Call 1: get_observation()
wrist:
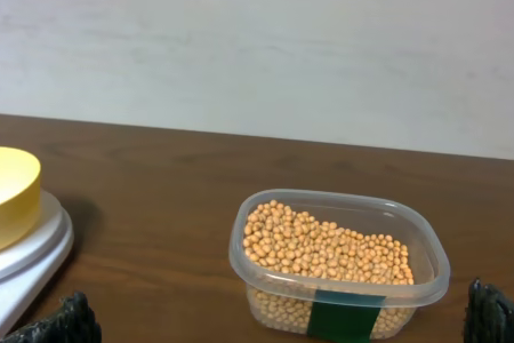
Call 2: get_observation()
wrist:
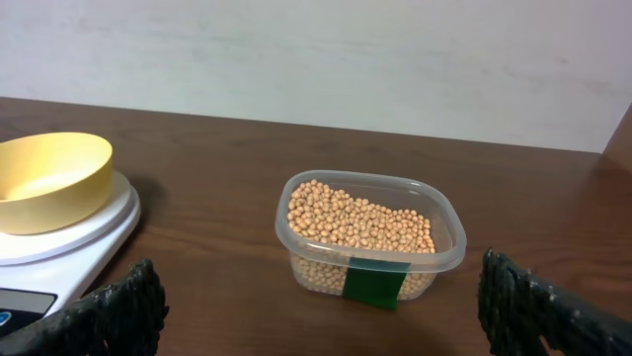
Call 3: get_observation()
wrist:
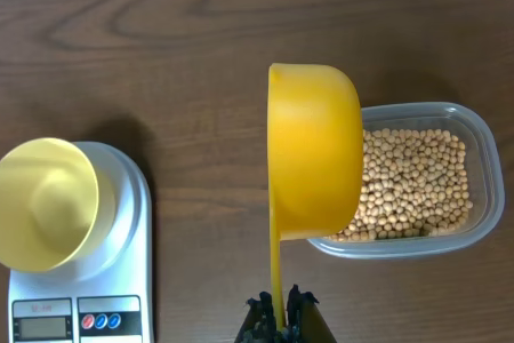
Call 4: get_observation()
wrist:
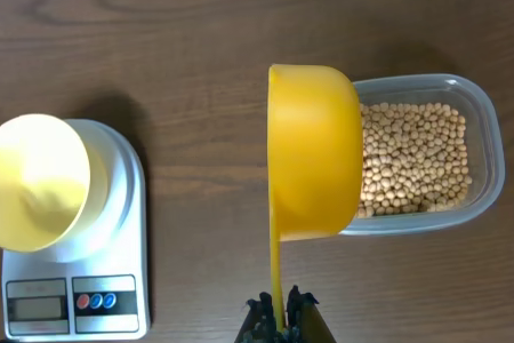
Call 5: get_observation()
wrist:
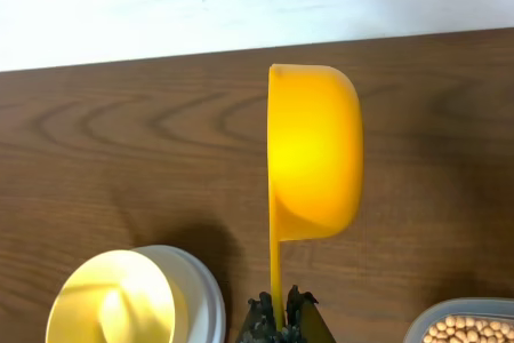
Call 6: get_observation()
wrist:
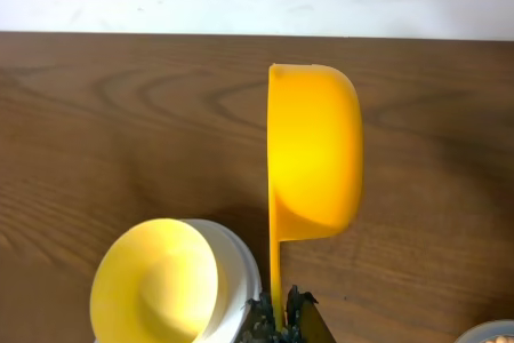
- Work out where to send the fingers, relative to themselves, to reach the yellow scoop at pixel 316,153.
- Right 1.3 cm / up 3.8 cm / forward 3.1 cm
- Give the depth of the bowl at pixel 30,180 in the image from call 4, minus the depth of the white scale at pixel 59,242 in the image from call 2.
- 9.0 cm
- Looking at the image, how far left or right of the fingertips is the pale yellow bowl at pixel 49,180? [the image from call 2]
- Left 27.0 cm
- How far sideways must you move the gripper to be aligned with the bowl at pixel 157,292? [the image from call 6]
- Left 10.8 cm
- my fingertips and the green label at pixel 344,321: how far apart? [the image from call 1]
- 18.9 cm
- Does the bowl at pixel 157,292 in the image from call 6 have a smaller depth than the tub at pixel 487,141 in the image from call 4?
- No
